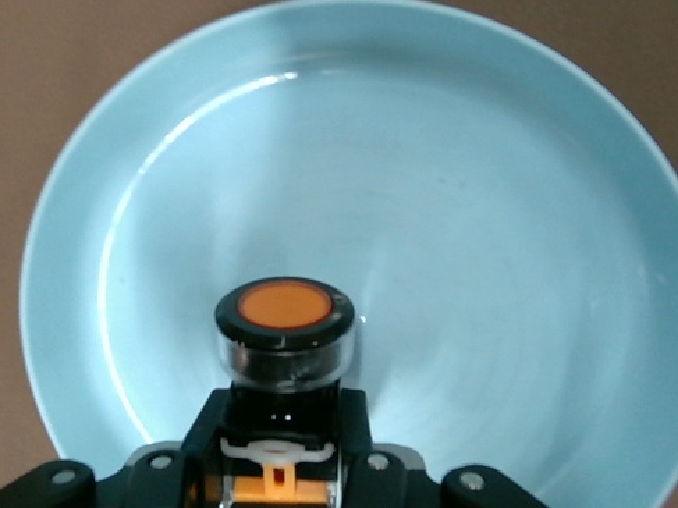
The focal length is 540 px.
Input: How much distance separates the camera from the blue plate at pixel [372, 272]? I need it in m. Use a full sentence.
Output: The blue plate at pixel [372, 272] sits 0.155 m from the camera.
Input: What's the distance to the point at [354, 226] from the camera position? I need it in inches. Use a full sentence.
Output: The camera is separated from the point at [354, 226] by 6.0 in.
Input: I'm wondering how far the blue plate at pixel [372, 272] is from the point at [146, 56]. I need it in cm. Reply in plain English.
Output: Straight-line distance, the point at [146, 56] to the blue plate at pixel [372, 272]: 8.8 cm.
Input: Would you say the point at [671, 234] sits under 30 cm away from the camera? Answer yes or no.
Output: yes
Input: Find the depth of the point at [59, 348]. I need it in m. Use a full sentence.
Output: The point at [59, 348] sits 0.158 m from the camera.
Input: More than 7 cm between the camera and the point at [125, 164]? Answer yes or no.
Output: yes
